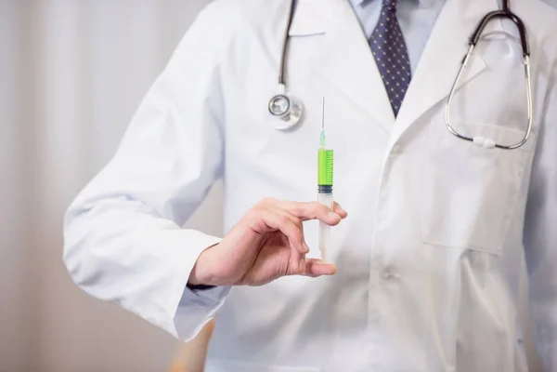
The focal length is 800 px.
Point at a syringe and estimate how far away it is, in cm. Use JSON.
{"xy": [325, 187], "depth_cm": 74.2}
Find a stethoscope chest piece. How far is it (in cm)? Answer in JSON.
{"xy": [285, 111], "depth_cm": 85.1}
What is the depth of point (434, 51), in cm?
87.9
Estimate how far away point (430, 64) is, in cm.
87.2
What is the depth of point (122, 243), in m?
0.80
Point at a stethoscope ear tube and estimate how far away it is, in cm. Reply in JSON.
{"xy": [526, 77], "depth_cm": 87.3}
